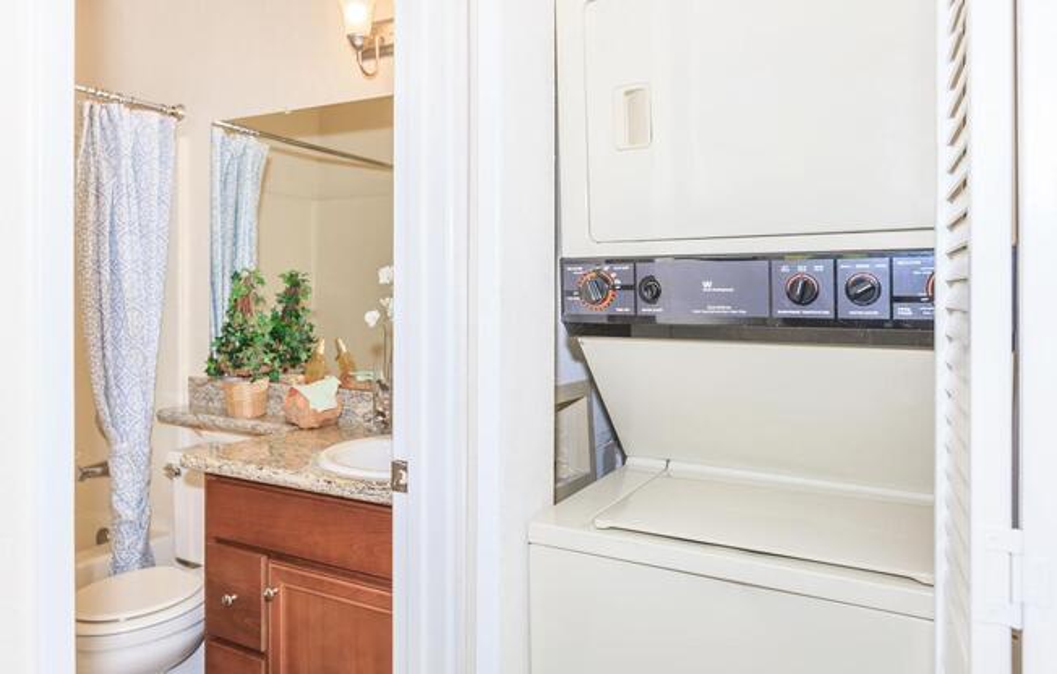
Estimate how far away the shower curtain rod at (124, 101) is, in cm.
262.9
